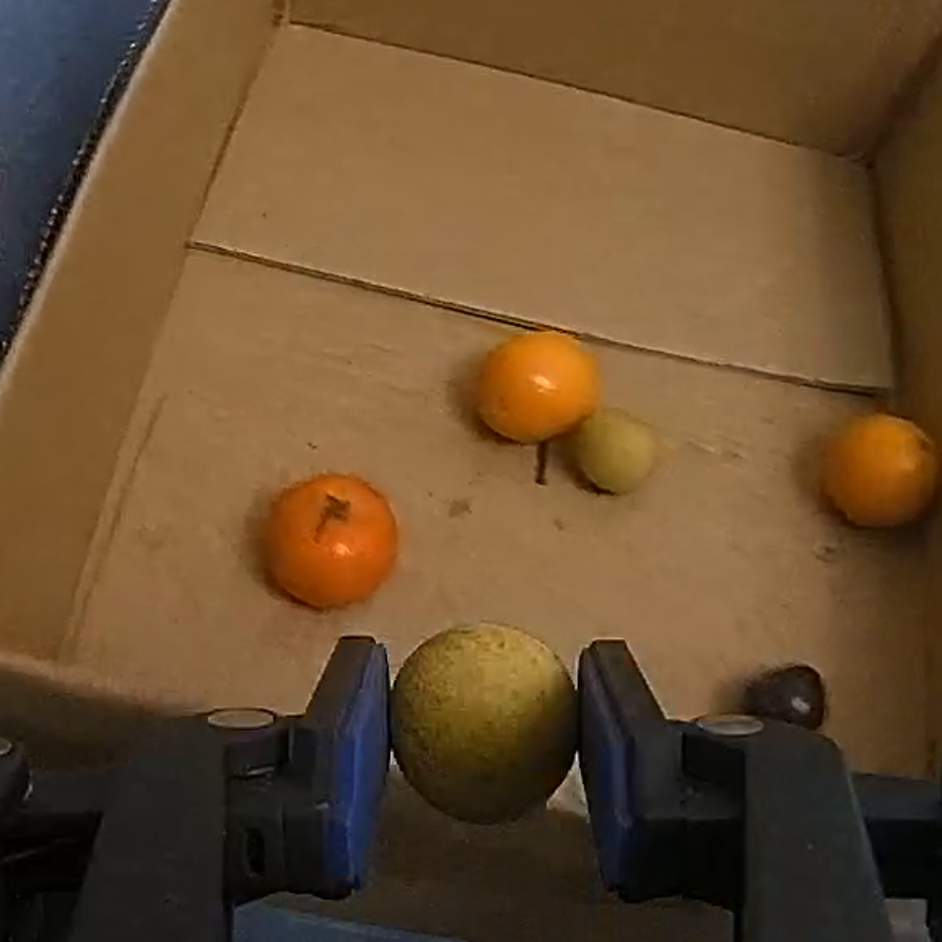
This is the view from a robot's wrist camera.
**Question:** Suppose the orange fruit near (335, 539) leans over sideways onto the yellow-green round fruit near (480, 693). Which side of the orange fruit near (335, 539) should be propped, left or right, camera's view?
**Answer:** right

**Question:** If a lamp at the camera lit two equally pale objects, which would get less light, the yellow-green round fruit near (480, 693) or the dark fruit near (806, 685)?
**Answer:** the dark fruit

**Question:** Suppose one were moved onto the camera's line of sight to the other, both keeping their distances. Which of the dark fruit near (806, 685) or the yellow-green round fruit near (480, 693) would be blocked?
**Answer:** the dark fruit

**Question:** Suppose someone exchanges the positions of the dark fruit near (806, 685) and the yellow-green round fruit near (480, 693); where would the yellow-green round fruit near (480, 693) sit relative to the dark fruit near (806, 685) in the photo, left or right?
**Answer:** right

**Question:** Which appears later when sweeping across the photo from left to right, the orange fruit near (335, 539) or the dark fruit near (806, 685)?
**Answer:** the dark fruit

